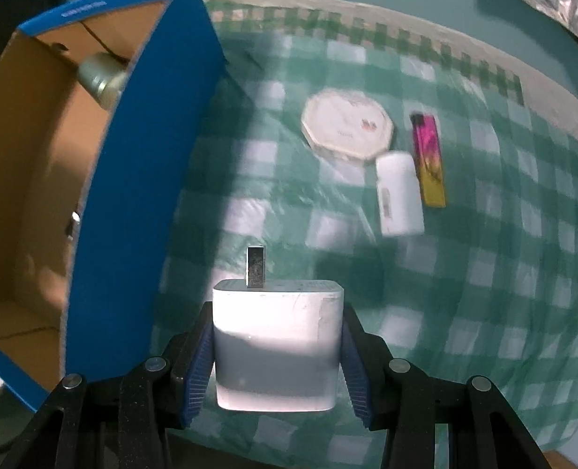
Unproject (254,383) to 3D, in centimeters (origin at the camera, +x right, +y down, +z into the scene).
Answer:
(-1.3, 5.6, 9.9)

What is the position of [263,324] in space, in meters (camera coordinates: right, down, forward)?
(-0.009, 0.032, 0.098)

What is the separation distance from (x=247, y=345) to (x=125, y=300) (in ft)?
0.38

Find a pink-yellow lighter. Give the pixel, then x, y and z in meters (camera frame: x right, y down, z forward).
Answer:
(428, 160), at (0.111, -0.059, 0.205)

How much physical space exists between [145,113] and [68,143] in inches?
7.06

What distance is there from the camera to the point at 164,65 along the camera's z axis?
14.4 cm

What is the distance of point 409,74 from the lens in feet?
0.73

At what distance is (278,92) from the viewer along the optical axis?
22.7 centimetres

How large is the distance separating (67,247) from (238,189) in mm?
184

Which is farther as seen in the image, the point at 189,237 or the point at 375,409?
the point at 189,237

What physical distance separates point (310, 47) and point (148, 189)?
191 mm

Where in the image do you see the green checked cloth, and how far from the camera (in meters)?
(523, 263), 0.202 meters

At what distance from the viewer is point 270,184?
0.22m

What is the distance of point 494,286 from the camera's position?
0.20 meters

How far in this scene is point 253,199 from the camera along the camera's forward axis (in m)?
0.22

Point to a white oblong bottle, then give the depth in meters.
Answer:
[399, 195], 0.186 meters

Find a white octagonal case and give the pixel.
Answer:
(348, 125)

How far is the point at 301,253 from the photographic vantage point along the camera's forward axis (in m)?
0.21

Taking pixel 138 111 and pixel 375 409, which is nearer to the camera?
pixel 375 409

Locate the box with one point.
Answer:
(139, 160)

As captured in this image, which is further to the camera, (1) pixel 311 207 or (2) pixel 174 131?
(1) pixel 311 207

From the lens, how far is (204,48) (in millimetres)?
187
